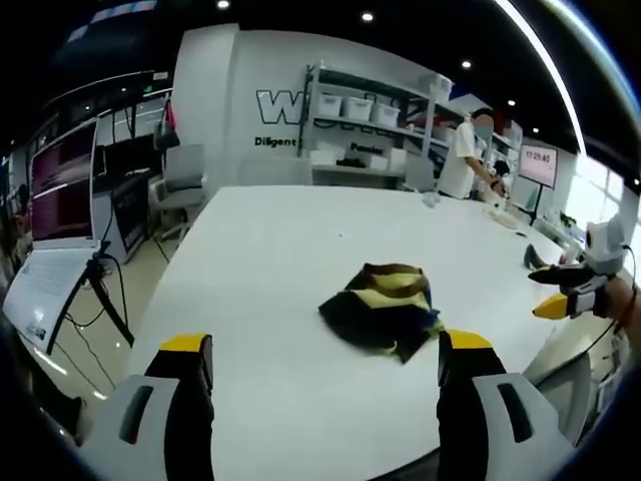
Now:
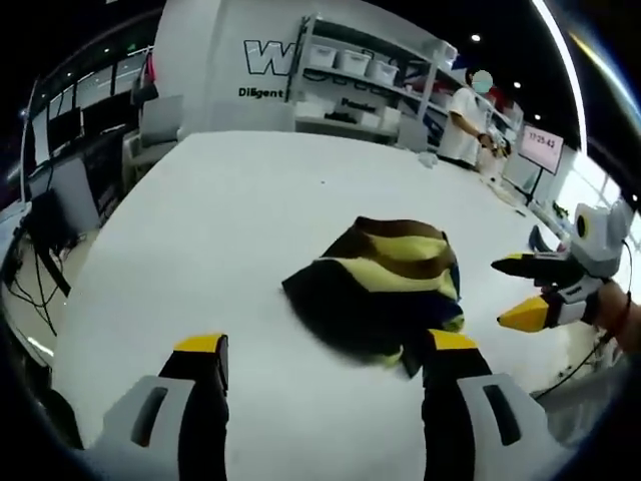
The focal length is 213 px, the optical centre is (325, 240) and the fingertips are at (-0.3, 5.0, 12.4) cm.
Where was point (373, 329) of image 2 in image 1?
[375, 332]
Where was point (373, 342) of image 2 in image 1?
[375, 339]
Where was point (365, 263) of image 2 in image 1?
[369, 291]
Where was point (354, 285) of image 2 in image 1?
[362, 305]
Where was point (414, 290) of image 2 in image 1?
[397, 305]
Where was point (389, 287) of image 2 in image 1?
[382, 304]
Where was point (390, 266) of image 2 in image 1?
[383, 292]
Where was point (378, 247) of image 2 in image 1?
[376, 281]
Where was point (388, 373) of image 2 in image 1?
[387, 361]
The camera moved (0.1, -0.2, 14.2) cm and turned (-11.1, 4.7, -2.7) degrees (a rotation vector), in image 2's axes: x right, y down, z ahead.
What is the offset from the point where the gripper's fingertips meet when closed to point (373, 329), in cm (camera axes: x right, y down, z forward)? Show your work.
Same point in image 1: (375, 332)
Lens distortion: too large to triangulate
Depth by eye ≈ 19.2 cm
Right of the camera ≈ 4.7 cm
Down from the camera ≈ 8.7 cm
Offset = (right, down, depth) − fingertips = (4.7, 8.7, 19.2) − (-0.3, 5.0, 12.4) = (5.0, 3.7, 6.8) cm
Is that point where the fingertips would close? no
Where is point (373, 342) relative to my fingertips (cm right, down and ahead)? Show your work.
Same point in image 1: (375, 339)
Lens distortion: too large to triangulate
Depth by eye ≈ 18.8 cm
Right of the camera ≈ 4.7 cm
Down from the camera ≈ 10.0 cm
Offset = (right, down, depth) − fingertips = (4.7, 10.0, 18.8) − (-0.3, 5.0, 12.4) = (5.0, 5.0, 6.4) cm
Is that point where the fingertips would close? no
